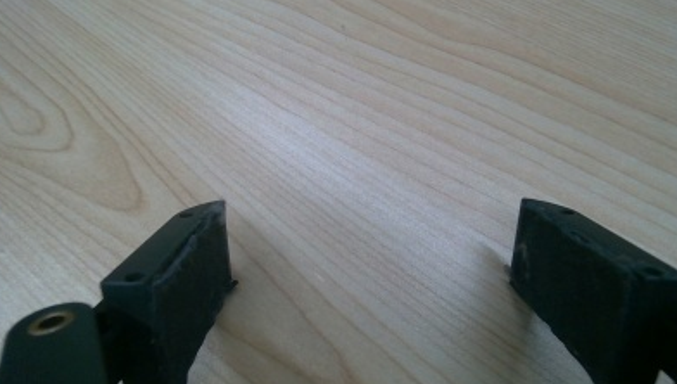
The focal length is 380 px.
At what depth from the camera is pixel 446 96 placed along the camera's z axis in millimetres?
159

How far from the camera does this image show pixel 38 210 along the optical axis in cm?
13.0

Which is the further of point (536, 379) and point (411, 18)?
point (411, 18)

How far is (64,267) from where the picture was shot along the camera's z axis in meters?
0.121

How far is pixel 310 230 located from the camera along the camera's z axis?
0.128m

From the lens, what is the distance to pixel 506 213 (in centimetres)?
13.2

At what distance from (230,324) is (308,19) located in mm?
144

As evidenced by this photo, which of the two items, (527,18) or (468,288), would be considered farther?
(527,18)

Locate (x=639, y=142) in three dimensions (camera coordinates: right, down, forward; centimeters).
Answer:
(11.9, -2.0, 14.7)

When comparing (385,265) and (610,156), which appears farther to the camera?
(610,156)

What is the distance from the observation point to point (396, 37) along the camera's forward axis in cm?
17.7

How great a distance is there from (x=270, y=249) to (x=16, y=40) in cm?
16.4

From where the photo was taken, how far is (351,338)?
0.365 feet

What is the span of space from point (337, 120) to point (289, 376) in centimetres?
9.4

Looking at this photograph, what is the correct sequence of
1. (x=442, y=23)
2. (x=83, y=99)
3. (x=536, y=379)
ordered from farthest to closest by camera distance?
(x=442, y=23), (x=83, y=99), (x=536, y=379)

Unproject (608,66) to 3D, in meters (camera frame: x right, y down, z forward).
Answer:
(0.122, -0.057, 0.168)

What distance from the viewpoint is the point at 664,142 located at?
0.147 meters

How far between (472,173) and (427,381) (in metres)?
0.074

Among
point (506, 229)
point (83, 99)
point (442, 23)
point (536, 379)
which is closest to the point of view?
point (536, 379)

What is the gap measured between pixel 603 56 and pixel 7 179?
25.2 centimetres

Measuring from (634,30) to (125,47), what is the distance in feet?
0.792

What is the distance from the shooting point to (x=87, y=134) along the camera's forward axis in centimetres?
14.6

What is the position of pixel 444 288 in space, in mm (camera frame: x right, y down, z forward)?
(34, 31, 119)
